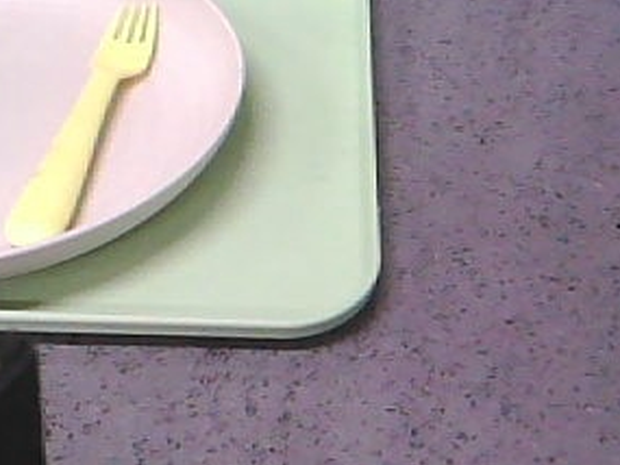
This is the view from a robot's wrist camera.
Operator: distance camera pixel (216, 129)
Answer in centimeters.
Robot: 42.2 cm
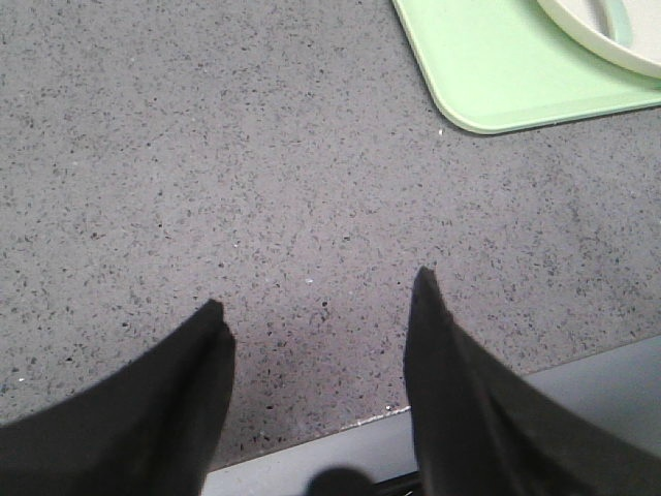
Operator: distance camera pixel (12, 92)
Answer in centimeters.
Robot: 29.7 cm
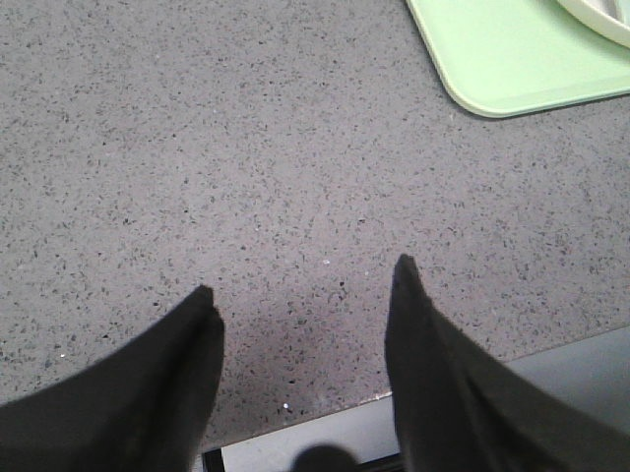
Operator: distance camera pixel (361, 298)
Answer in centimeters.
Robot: 27.3 cm
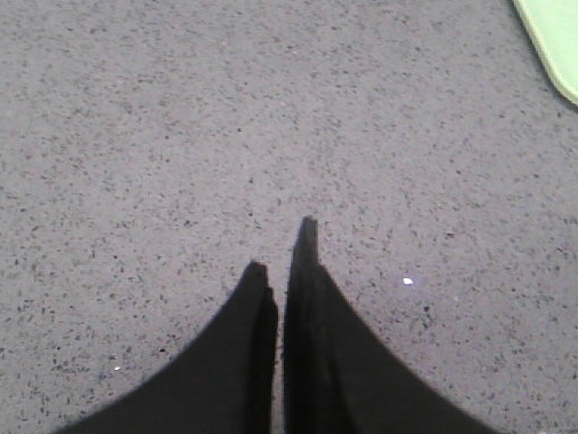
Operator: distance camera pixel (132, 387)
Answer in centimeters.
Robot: 26.3 cm
